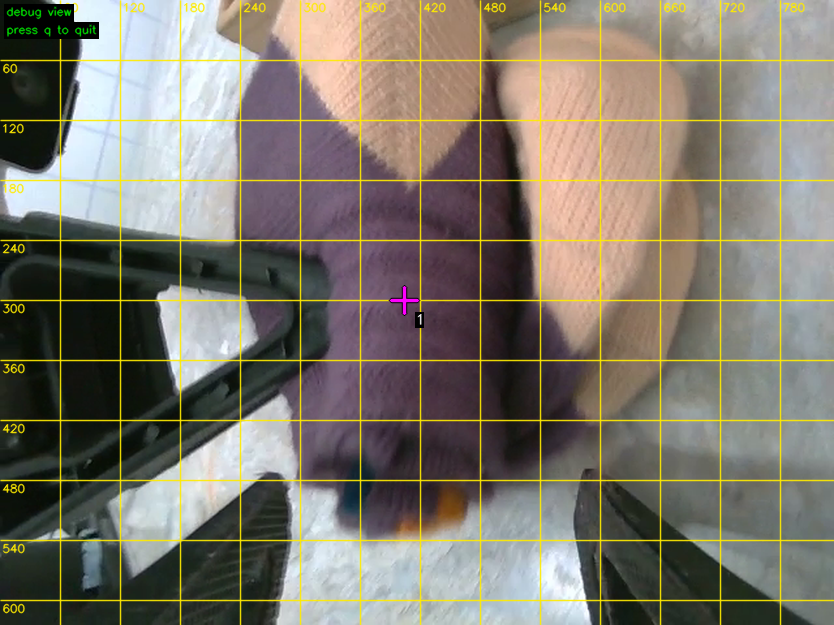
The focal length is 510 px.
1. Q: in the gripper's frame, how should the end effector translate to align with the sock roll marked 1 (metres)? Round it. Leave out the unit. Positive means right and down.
(0.00, -0.04)
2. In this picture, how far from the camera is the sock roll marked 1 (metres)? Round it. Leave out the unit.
0.08
